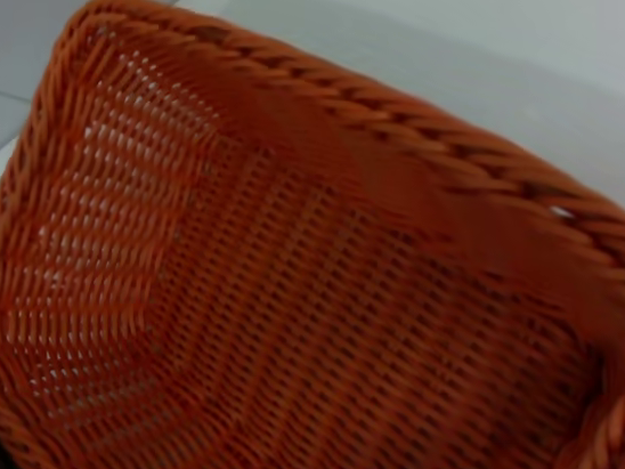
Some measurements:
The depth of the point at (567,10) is 27.2 cm.
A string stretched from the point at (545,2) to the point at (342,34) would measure 9.4 cm.
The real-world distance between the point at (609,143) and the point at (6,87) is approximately 32.1 cm.
